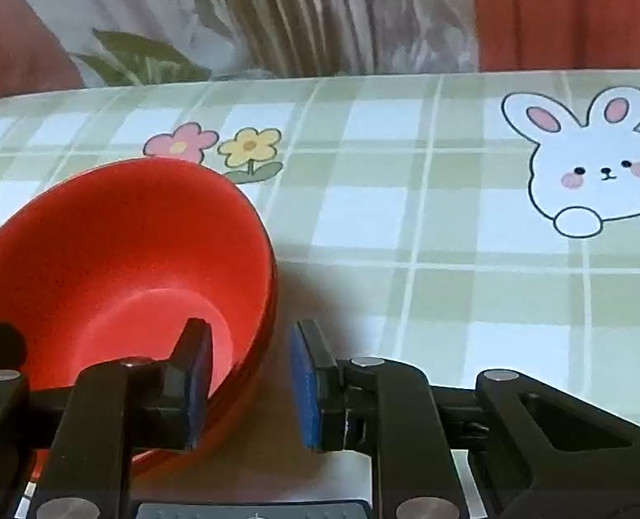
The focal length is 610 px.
Quick one: depth of the point at (498, 389)? Roughly is fine.
Answer:
9 centimetres
Which sits further from the lens, the point at (630, 391) or the point at (127, 57)?
Answer:
the point at (127, 57)
Distance from camera to the point at (637, 340): does it exceed 45 centimetres? Write 1 for yes and 0 for no.
Answer:
0
Give the depth of the point at (416, 301) relative to the camera. Roughly is fine.
Answer:
22 centimetres
the camera and the point at (26, 394) more than 10 centimetres apart? Write 1 for yes and 0 for no.
Answer:
0
How far is the point at (307, 302) from where the picture was taken? Roughly is fine.
Answer:
23 centimetres
How much is the distance from the point at (637, 340) to the point at (630, 391)? Roughly is fine.
Answer:
2 centimetres
